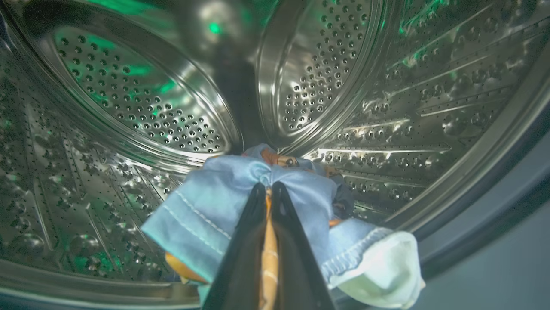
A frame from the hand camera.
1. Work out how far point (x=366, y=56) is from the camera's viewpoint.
~0.303 meters
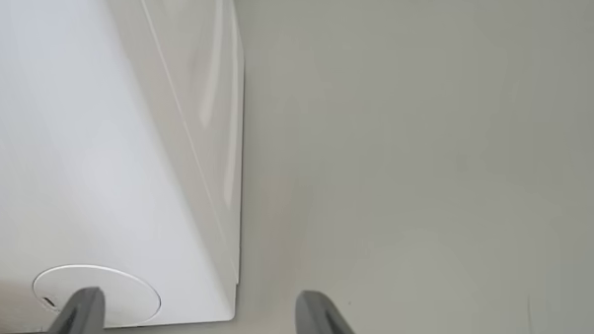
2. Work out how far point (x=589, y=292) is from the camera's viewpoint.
~0.429 meters
